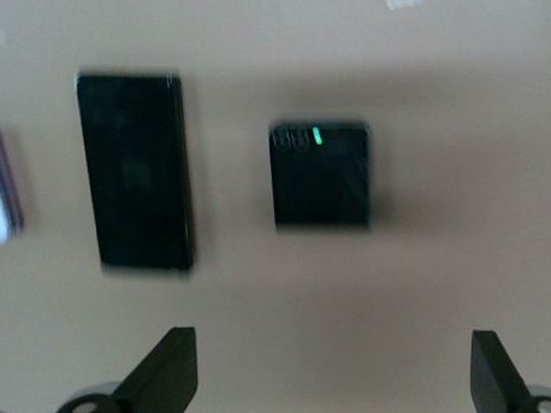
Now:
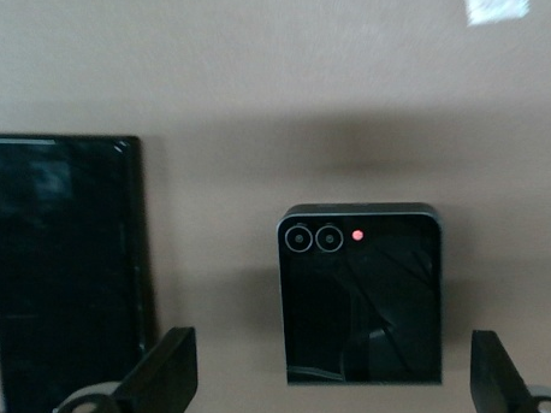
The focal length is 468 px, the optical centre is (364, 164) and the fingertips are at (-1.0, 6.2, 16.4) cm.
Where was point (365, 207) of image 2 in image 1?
[323, 120]
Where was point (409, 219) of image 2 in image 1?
[351, 132]
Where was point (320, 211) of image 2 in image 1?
[295, 123]
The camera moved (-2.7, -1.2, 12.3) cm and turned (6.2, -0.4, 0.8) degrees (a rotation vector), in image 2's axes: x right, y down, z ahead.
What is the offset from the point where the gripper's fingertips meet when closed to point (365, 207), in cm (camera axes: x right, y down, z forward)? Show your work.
Match in image 1: (323, 120)
Lens distortion: small
Without the rotation = (323, 120) rotated by (-6.2, 0.4, -0.8) degrees = (326, 171)
Disparity in x = 326 − 365 = -39 px
Pixels from centre = 326 − 364 = -38 px
Depth = (focal length × move right − pixels from centre × move ahead) / disparity = (468 × (-2.7) − (-38) × 12.3) / (-39) = (-1263.6 − (-467.4)) / (-39) = -796.2 / (-39) = 20.4 cm
Right of the camera = (x − centre x) × depth / focal length = (365 − 364) × 20.4 / 468 = 0.0 cm
Down from the camera = (y − centre y) × depth / focal length = (207 − 164) × 20.4 / 468 = 1.9 cm
Offset = (right, down, depth) − fingertips = (0.0, 1.9, 20.4) − (-1.0, 6.2, 16.4) = (1.0, -4.3, 4.0) cm
Would closing now pinch that exact spot? no
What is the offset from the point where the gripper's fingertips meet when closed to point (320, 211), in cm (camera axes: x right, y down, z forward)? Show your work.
Match in image 1: (295, 123)
Lens distortion: small
Without the rotation = (295, 123) rotated by (-6.2, 0.4, -0.8) degrees = (298, 175)
Disparity in y = 175 − 211 = -36 px
Pixels from centre = 175 − 164 = 11 px
Depth = (focal length × move down − pixels from centre × move ahead) / disparity = (468 × (-1.2) − 11 × 12.3) / (-36) = (-561.6 − 135.3) / (-36) = -696.9 / (-36) = 19.4 cm
Right of the camera = (x − centre x) × depth / focal length = (320 − 364) × 19.4 / 468 = -1.8 cm
Down from the camera = (y − centre y) × depth / focal length = (211 − 164) × 19.4 / 468 = 1.9 cm
Offset = (right, down, depth) − fingertips = (-1.8, 1.9, 19.4) − (-1.0, 6.2, 16.4) = (-0.8, -4.3, 3.0) cm
Would closing now pinch that exact spot? no
